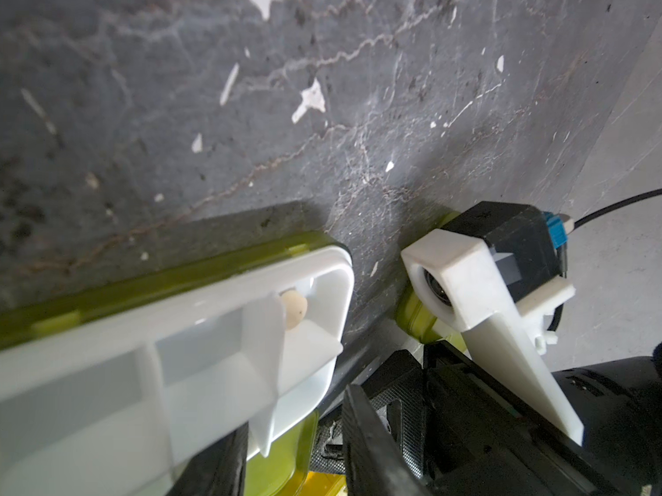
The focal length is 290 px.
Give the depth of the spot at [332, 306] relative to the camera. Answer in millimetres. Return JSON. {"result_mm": 96}
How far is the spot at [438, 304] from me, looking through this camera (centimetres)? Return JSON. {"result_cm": 13.8}
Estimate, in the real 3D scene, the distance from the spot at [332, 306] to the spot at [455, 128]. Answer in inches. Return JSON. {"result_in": 3.6}
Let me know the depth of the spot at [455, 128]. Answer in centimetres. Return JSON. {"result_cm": 13.3}
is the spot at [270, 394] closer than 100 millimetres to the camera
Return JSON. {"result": true}
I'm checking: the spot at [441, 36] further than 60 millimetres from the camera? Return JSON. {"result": true}
